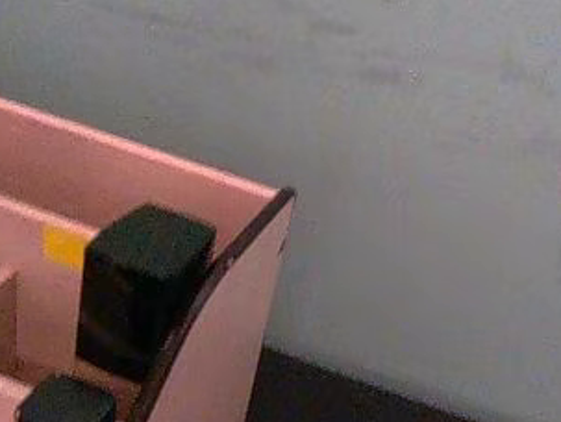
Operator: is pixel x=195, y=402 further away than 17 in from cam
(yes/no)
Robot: no
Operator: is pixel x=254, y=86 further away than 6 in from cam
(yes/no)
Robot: yes
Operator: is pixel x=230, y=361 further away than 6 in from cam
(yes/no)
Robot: yes
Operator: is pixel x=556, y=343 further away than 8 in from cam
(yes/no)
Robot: yes
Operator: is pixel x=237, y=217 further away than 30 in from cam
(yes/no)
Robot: no
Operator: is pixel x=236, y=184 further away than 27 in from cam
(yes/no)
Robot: no
